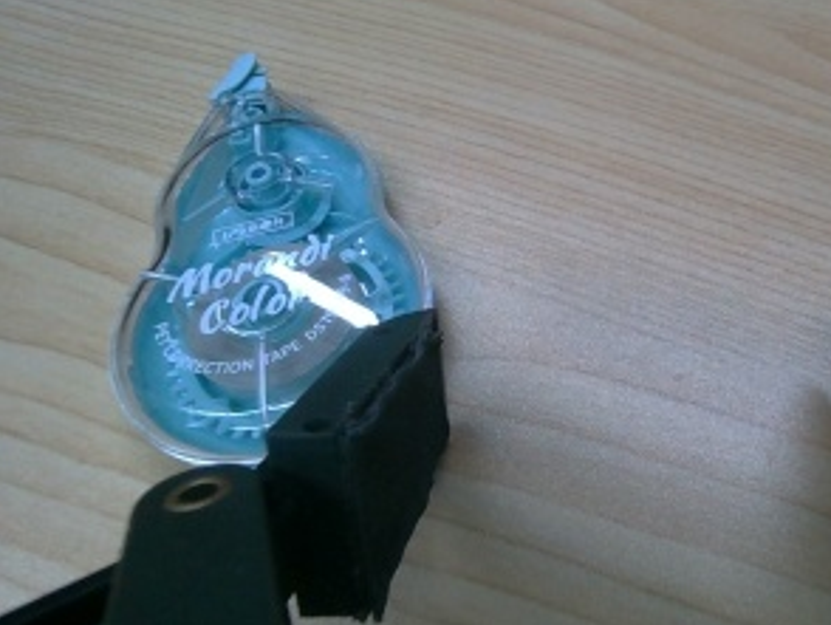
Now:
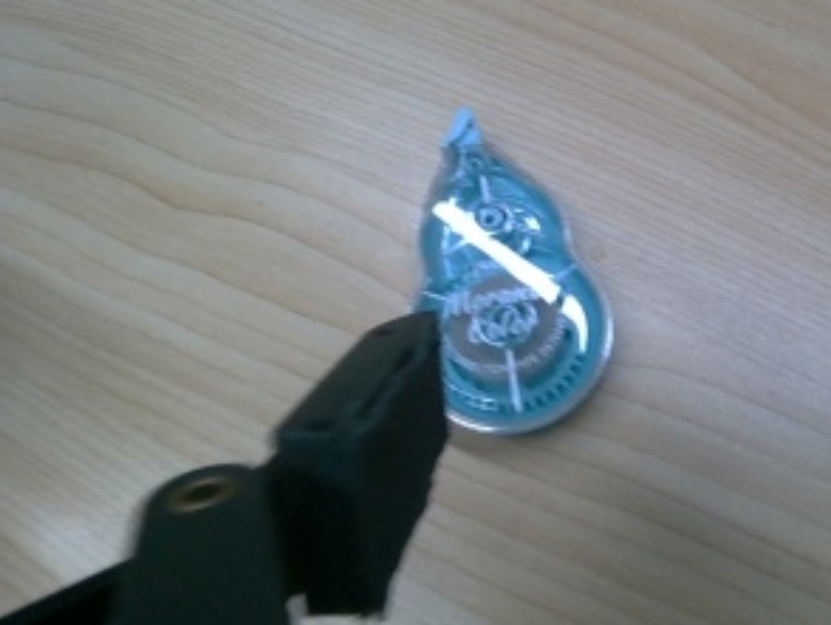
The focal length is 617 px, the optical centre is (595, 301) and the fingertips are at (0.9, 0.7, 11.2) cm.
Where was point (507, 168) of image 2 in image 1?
[299, 117]
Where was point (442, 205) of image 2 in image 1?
[195, 163]
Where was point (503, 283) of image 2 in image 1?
[262, 249]
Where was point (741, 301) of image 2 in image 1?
[629, 259]
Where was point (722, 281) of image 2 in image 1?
[600, 236]
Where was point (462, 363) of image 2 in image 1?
[181, 363]
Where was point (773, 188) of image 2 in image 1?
[665, 123]
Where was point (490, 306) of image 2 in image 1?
[240, 282]
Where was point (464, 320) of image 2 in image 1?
[200, 304]
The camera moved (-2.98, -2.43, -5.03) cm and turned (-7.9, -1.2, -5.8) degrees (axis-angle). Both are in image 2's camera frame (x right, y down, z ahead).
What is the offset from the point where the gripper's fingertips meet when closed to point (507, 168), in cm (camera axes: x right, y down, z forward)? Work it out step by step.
Same point in image 1: (299, 117)
Lens distortion: small
Without the rotation = (299, 117) rotated by (7.9, 1.2, 5.8) degrees = (324, -8)
Parallax in x = 324 - 507 = -183 px
Pixels from centre = 324 - 595 = -271 px
Depth = (focal length * move right - pixels from centre * move ahead) / parallax = (617 * (-2.98) - (-271) * (-5.03)) / (-183) = (-1838.66 - 1363.13) / (-183) = -3201.79 / (-183) = 17.5 cm
Right of the camera = (x - centre x) * depth / focal length = (507 - 595) * 17.5 / 617 = -2.5 cm
Down from the camera = (y - centre y) * depth / focal length = (168 - 301) * 17.5 / 617 = -3.8 cm
Offset = (right, down, depth) - fingertips = (-2.5, -3.8, 17.5) - (0.9, 0.7, 11.2) = (-3.4, -4.5, 6.3) cm
Is that point where the fingertips would close? no
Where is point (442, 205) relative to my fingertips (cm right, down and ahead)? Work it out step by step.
Same point in image 1: (195, 163)
Lens distortion: small
Without the rotation = (195, 163) rotated by (7.9, 1.2, 5.8) degrees = (216, 32)
Parallax in x = 216 - 442 = -226 px
Pixels from centre = 216 - 595 = -379 px
Depth = (focal length * move right - pixels from centre * move ahead) / parallax = (617 * (-2.98) - (-379) * (-5.03)) / (-226) = (-1838.66 - 1906.37) / (-226) = -3745.03 / (-226) = 16.6 cm
Right of the camera = (x - centre x) * depth / focal length = (442 - 595) * 16.6 / 617 = -4.1 cm
Down from the camera = (y - centre y) * depth / focal length = (205 - 301) * 16.6 / 617 = -2.6 cm
Offset = (right, down, depth) - fingertips = (-4.1, -2.6, 16.6) - (0.9, 0.7, 11.2) = (-5.0, -3.3, 5.4) cm
Is that point where the fingertips would close? no
